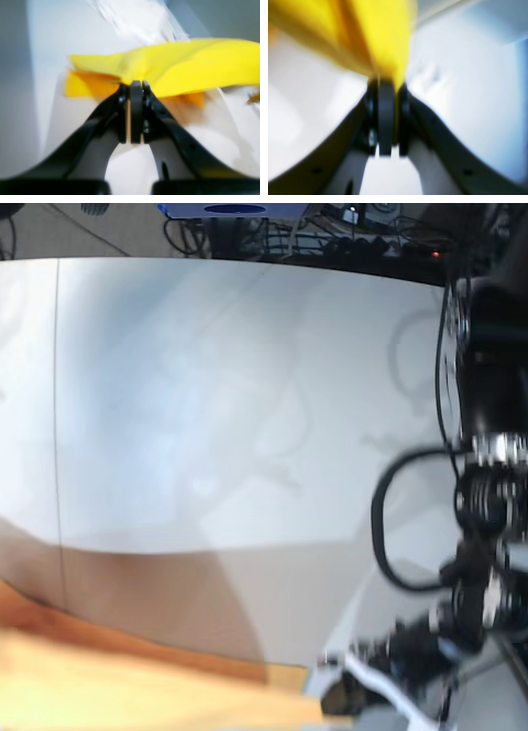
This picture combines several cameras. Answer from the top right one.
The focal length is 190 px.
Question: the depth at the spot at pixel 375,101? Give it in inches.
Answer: 3.7 inches

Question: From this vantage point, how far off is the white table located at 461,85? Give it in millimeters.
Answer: 677 millimeters

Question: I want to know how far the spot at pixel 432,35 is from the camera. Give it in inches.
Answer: 23.6 inches

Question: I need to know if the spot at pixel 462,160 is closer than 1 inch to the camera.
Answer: nope

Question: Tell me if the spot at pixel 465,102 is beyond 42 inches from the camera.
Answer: nope

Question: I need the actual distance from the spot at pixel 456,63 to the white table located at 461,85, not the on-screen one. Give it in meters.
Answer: 0.081 meters

